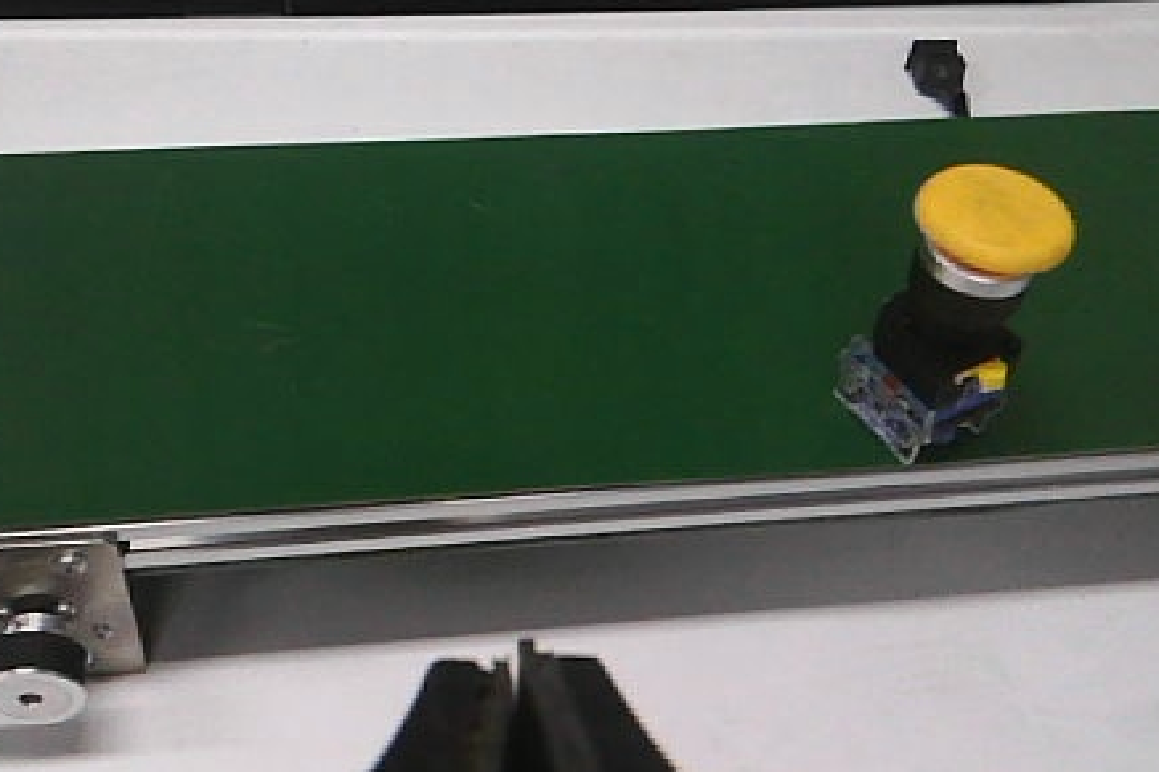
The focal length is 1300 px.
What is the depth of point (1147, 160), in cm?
44.9
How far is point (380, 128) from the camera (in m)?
0.552
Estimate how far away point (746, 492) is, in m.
0.356
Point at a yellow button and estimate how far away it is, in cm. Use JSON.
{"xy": [993, 218], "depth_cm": 32.3}
